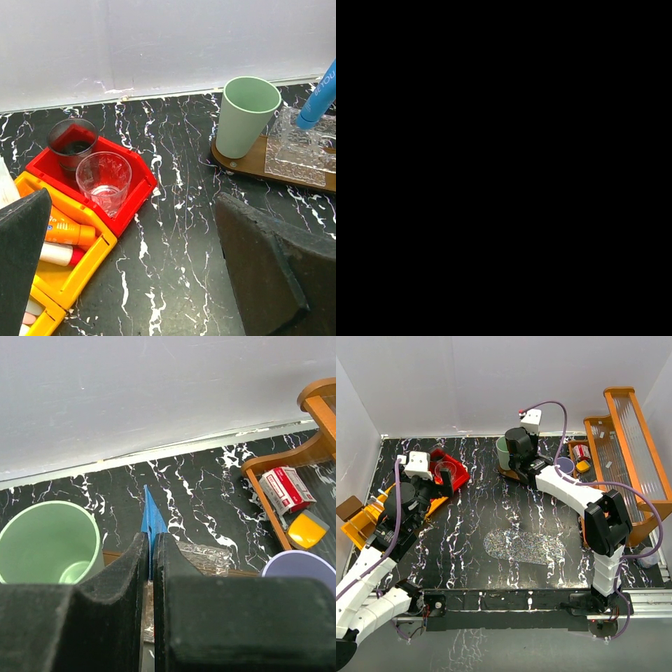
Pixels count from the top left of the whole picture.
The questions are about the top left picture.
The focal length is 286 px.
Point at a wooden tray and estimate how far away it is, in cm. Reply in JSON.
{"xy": [248, 166], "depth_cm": 51.0}
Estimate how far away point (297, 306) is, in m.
0.073
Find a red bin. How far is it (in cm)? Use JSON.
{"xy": [134, 194], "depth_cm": 46.1}
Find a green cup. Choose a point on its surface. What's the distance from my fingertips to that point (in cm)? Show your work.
Where the fingertips would meet: at (130, 199), depth ≈ 14.9 cm
Green cup: at (248, 115), depth ≈ 42.0 cm
Forward = object depth - fingertip depth = 42.0 - 14.9 = 27.1 cm
Right of the fingertips ≈ 17.1 cm
Down from the fingertips ≈ -8.9 cm
Total distance = √(forward² + right² + down²) = √(27.1² + 17.1² + (-8.9)²) = 33.3 cm
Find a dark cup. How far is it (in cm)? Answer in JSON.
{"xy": [73, 141], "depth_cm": 50.0}
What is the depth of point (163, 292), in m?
0.414
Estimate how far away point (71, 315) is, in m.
0.398
